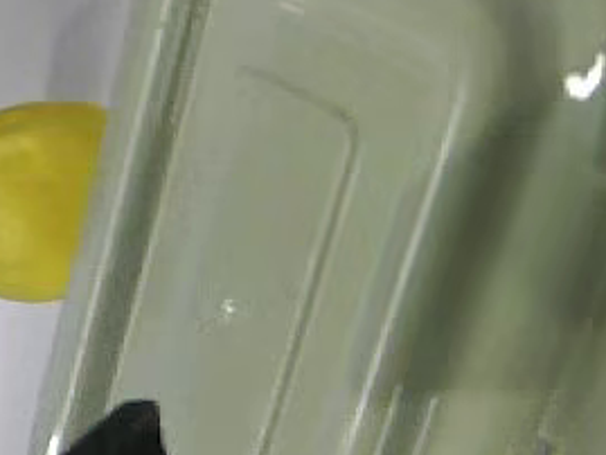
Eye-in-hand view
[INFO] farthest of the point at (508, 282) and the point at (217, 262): point at (217, 262)
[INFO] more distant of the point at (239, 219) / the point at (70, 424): point at (70, 424)
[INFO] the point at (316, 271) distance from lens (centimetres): 15.2
